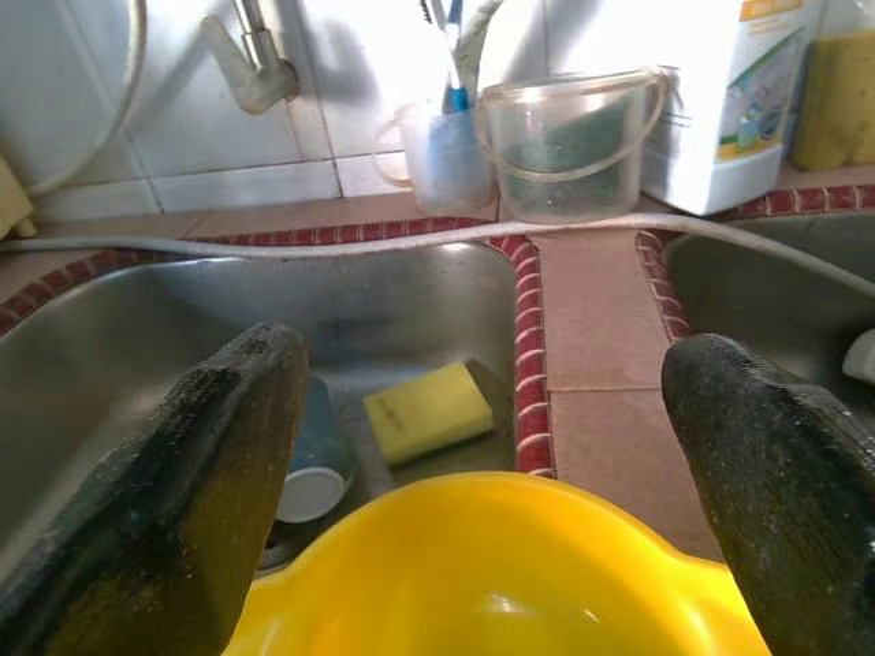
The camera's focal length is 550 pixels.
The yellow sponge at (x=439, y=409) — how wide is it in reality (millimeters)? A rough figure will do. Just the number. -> 90
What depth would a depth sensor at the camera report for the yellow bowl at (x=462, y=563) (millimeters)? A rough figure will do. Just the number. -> 152
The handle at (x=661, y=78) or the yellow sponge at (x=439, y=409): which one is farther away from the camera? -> yellow sponge
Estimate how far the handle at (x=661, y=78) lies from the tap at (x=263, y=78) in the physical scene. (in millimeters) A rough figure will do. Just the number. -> 278
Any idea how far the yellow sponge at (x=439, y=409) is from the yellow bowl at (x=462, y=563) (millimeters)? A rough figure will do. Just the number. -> 293
